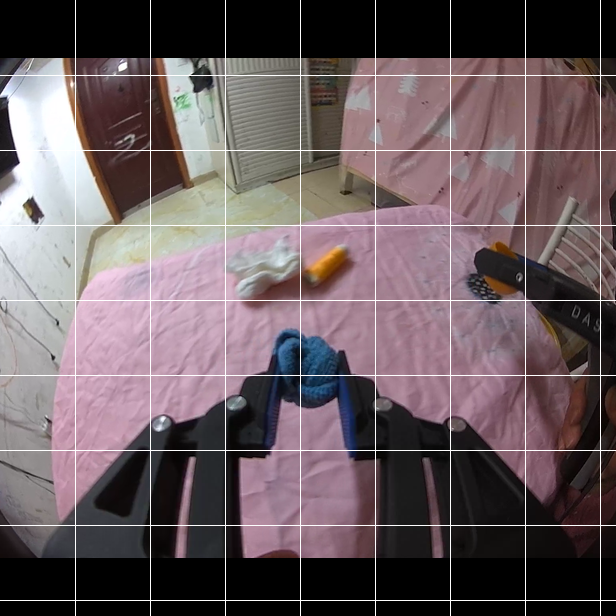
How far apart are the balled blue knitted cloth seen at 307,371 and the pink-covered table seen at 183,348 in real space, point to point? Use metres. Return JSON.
{"answer_m": 0.146}
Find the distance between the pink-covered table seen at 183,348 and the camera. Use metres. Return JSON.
{"answer_m": 0.199}
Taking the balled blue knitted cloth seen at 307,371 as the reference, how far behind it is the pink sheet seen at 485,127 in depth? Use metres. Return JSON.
{"answer_m": 0.615}
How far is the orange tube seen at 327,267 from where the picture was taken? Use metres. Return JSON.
{"answer_m": 0.238}
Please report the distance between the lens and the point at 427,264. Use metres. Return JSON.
{"answer_m": 0.256}
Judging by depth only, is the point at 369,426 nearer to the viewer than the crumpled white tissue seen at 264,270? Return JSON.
{"answer": true}
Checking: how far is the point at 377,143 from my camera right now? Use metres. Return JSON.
{"answer_m": 1.260}
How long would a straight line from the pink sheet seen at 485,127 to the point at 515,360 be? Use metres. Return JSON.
{"answer_m": 1.274}
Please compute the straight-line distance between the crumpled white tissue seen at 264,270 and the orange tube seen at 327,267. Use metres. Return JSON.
{"answer_m": 0.061}
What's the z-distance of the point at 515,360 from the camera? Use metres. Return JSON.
{"answer_m": 0.170}
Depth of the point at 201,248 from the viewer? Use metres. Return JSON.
{"answer_m": 0.276}
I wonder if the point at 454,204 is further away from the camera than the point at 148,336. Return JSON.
{"answer": true}
